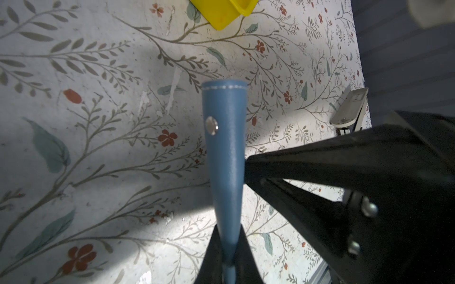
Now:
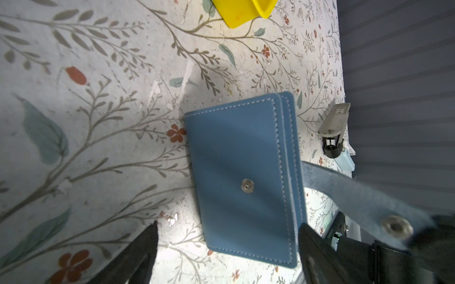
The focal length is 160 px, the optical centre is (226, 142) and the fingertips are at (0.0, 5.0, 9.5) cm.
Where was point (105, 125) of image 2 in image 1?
[100, 136]
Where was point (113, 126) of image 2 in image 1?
[107, 136]
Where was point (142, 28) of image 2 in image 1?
[128, 46]
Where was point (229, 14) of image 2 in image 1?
[214, 17]
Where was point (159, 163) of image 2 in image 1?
[152, 166]
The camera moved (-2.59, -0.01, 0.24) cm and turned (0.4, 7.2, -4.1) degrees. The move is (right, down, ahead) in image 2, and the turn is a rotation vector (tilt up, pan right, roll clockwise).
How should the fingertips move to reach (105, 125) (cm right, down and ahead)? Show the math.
Same point in image 1: (100, 136)
Lens distortion: small
Without the rotation = (100, 136) rotated by (-0.4, -7.2, 4.1) degrees = (65, 126)
Shift in x = 65 − 105 = -40 px
Pixels from centre = 65 − 226 = -161 px
Depth = (focal length × move right − pixels from centre × move ahead) ÷ shift = (160 × (-2.59) − (-161) × 0.24) ÷ (-40) = (-414.4 − (-38.64)) ÷ (-40) = -375.76 ÷ (-40) = 9.4 cm
Right of the camera = (x − centre x) × depth ÷ focal length = (105 − 226) × 9.4 ÷ 160 = -7.1 cm
Down from the camera = (y − centre y) × depth ÷ focal length = (125 − 142) × 9.4 ÷ 160 = -1.0 cm
Offset = (right, down, depth) − fingertips = (-7.1, -1.0, 9.4) − (0.0, 5.0, 9.5) = (-7.1, -6.0, -0.1) cm
Would closing now pinch that exact spot? no
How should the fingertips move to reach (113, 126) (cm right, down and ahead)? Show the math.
Same point in image 1: (107, 136)
Lens distortion: small
Without the rotation = (107, 136) rotated by (-0.4, -7.2, 4.1) degrees = (73, 126)
Shift in x = 73 − 113 = -40 px
Pixels from centre = 73 − 226 = -153 px
Depth = (focal length × move right − pixels from centre × move ahead) ÷ shift = (160 × (-2.59) − (-153) × 0.24) ÷ (-40) = (-414.4 − (-36.72)) ÷ (-40) = -377.68 ÷ (-40) = 9.4 cm
Right of the camera = (x − centre x) × depth ÷ focal length = (113 − 226) × 9.4 ÷ 160 = -6.6 cm
Down from the camera = (y − centre y) × depth ÷ focal length = (126 − 142) × 9.4 ÷ 160 = -0.9 cm
Offset = (right, down, depth) − fingertips = (-6.6, -0.9, 9.4) − (0.0, 5.0, 9.5) = (-6.6, -5.9, -0.1) cm
Would closing now pinch that exact spot? no
